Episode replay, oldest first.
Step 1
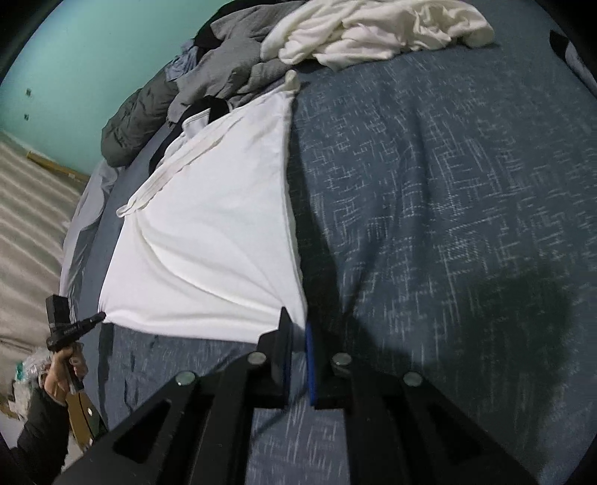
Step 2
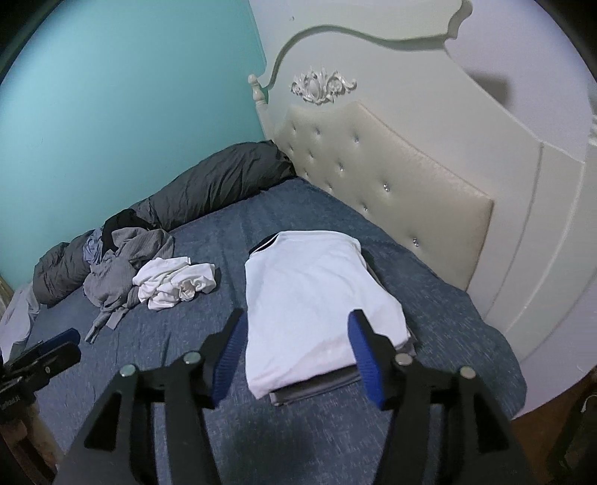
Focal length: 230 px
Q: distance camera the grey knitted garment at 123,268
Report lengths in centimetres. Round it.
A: 68 centimeters.
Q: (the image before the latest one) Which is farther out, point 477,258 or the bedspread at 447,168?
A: That would be the bedspread at 447,168.
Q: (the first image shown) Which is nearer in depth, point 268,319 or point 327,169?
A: Point 268,319, it seems.
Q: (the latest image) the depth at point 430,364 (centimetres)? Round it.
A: Around 29 centimeters.
